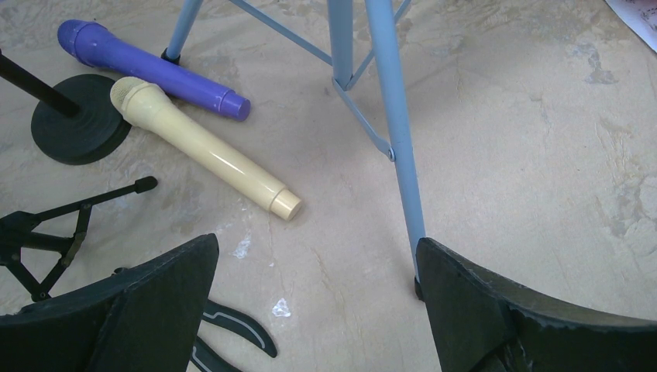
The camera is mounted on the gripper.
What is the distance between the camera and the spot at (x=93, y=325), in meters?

0.070

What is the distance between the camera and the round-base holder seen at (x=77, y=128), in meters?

0.361

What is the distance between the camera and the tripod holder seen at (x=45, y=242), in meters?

0.293

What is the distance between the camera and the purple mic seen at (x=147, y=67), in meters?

0.363

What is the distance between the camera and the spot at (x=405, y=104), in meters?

0.197

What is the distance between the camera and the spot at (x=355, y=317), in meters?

0.307

